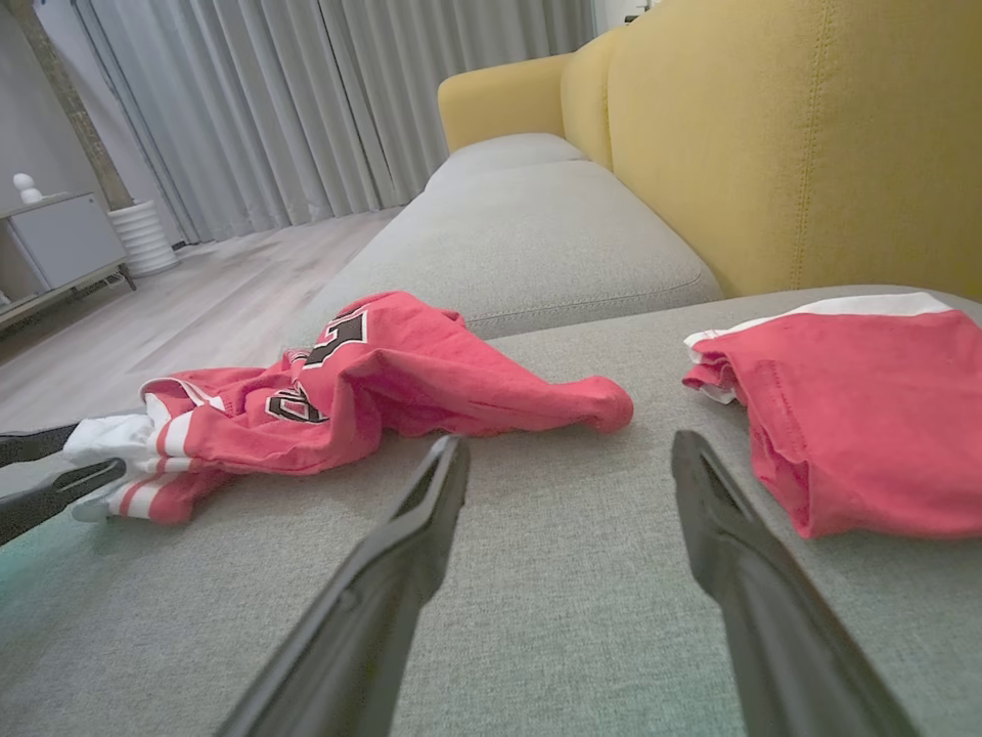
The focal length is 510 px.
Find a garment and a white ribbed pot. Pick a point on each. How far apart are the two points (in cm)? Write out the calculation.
Garment: at (396, 372), depth ≈ 25.7 cm
White ribbed pot: at (150, 257), depth ≈ 268.3 cm
Gap in the image plane ≈ 231.0 cm
Depth gap = 268.3 − 25.7 = 242.6 cm
Total distance = √(gap in the image plane² + depth gap²) = √(231.0² + 242.6²) = 335.0 cm
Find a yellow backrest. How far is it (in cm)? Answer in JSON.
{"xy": [837, 129], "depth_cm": 47.4}
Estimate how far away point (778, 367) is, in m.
0.21
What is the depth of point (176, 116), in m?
3.00
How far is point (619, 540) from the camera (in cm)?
20.7
